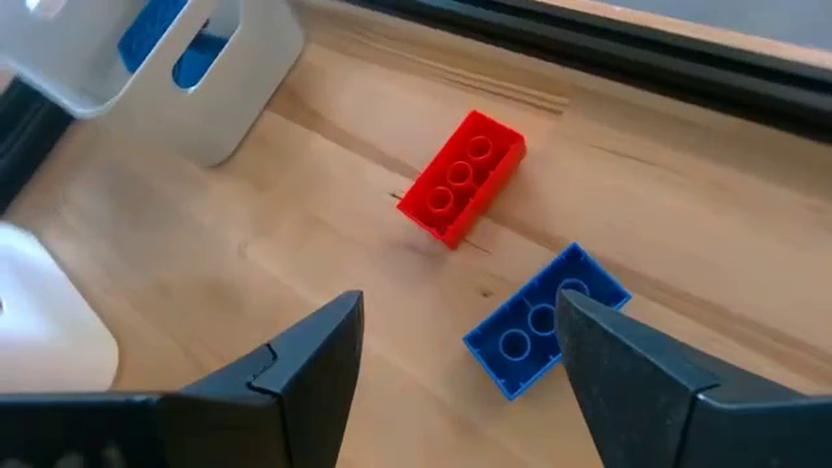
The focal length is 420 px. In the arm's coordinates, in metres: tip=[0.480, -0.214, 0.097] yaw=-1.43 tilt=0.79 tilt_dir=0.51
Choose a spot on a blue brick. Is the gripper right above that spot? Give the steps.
Blue brick: pixel (544, 319)
Where the gripper would land: (512, 339)
Gap right in the image ≈ 0.013 m
Gap up in the image ≈ 0.008 m
Image right, in the arm's axes = (cos(yaw), sin(yaw)) = (cos(-1.43), sin(-1.43)) = (0.140, -0.990)
Image up, in the arm's axes = (-sin(yaw), cos(yaw)) = (0.990, 0.140)
Move = gap right × image right + gap up × image up = 0.013 × (0.140, -0.990) + 0.008 × (0.990, 0.140) = (0.010, -0.012) m
Target = tip + move = (0.480, -0.214) + (0.010, -0.012) = (0.490, -0.226) m
Distance to move = √(0.010² + (-0.012)²) = 0.016 m
Lined up (within 0.02 m)? 0.016 < 0.02, so yes
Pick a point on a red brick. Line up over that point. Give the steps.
Red brick: pixel (460, 174)
Where the gripper would land: (512, 339)
Gap right in the image ≈ -0.019 m
Gap up in the image ≈ 0.080 m
Image right, in the arm's axes = (cos(yaw), sin(yaw)) = (cos(-1.43), sin(-1.43)) = (0.140, -0.990)
Image up, in the arm's axes = (-sin(yaw), cos(yaw)) = (0.990, 0.140)
Move = gap right × image right + gap up × image up = -0.019 × (0.140, -0.990) + 0.080 × (0.990, 0.140) = (0.077, 0.030) m
Target = tip + move = (0.480, -0.214) + (0.077, 0.030) = (0.557, -0.184) m
Distance to move = √(0.077² + 0.030²) = 0.083 m
Lined up before moving (within 0.02 m)? 0.083 ≥ 0.02, so no
